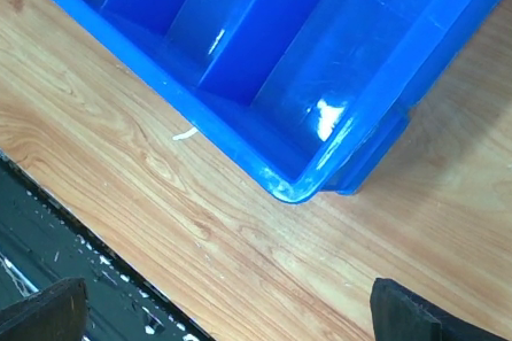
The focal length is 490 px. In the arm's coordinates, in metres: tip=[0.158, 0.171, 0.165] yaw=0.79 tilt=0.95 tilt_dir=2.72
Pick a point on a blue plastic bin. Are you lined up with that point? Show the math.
Blue plastic bin: at (293, 43)
Where the gripper would land if lowered straight down: (354, 257)
Offset right in the image ≈ -0.035 m
Offset up in the image ≈ 0.127 m
Image right, in the arm's axes = (cos(yaw), sin(yaw)) = (cos(0.79), sin(0.79)) = (0.704, 0.710)
Image up, in the arm's axes = (-sin(yaw), cos(yaw)) = (-0.710, 0.704)
Move = offset right · image right + offset up · image up = -0.035 · (0.704, 0.710) + 0.127 · (-0.710, 0.704) = (-0.115, 0.065) m
New position = tip + move = (0.158, 0.171) + (-0.115, 0.065) = (0.043, 0.236) m
Distance to move = √((-0.115)² + 0.065²) = 0.132 m
Lined up (within 0.02 m)? 0.132 ≥ 0.02, so no
